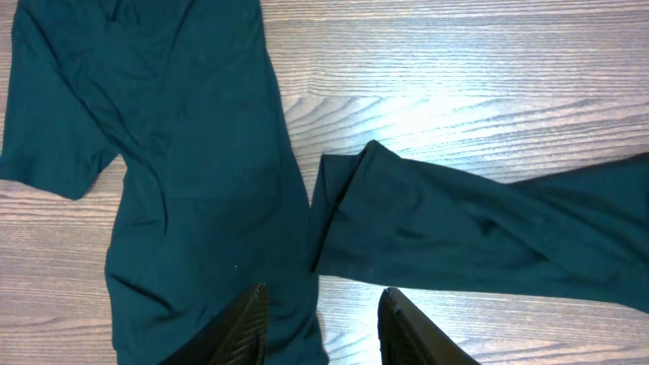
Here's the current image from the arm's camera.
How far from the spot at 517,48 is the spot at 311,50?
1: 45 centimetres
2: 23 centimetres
2

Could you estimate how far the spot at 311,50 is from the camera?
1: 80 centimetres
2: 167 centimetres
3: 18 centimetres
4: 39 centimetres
4

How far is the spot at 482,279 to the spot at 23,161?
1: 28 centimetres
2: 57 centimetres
2

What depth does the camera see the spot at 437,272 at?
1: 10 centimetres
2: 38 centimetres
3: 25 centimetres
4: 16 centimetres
2

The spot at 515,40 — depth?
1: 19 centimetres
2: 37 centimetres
2

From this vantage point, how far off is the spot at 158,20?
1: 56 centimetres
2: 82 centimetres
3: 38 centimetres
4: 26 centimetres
3

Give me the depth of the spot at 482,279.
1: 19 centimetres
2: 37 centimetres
2

